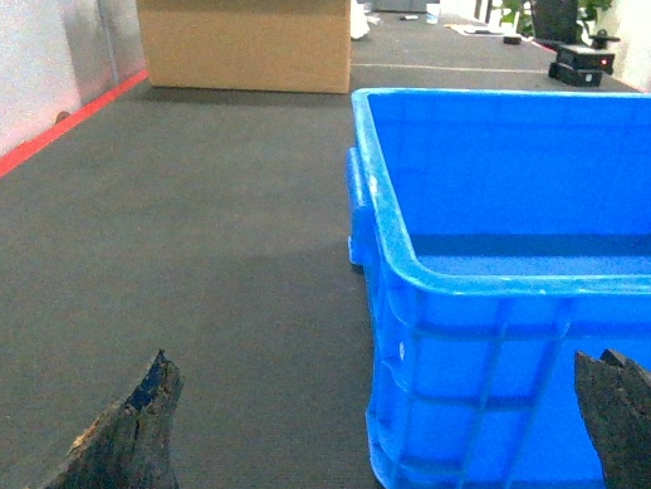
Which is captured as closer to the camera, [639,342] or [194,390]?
[639,342]

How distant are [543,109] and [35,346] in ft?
1.645

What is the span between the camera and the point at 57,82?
953 mm

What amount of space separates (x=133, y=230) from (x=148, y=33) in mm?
657

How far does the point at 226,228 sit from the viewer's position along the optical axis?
602 millimetres

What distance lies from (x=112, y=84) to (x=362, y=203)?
1.040 m

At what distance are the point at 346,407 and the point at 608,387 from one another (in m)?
0.289

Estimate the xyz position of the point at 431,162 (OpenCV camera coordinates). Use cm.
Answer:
(10.8, -8.3, 51.3)

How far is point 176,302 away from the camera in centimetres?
47.3

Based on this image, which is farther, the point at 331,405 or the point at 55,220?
the point at 55,220

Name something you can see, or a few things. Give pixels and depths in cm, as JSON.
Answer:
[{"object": "black mat", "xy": [180, 270], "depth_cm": 52.1}]

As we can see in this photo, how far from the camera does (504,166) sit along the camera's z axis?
515 millimetres

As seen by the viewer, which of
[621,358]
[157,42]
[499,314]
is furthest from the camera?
[157,42]

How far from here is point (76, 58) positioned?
3.333 feet

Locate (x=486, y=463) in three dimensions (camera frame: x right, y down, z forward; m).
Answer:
(0.091, 0.124, 0.280)

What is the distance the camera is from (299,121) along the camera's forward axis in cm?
96.8

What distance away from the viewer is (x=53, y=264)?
53.2 cm

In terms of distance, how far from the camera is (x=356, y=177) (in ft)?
1.219
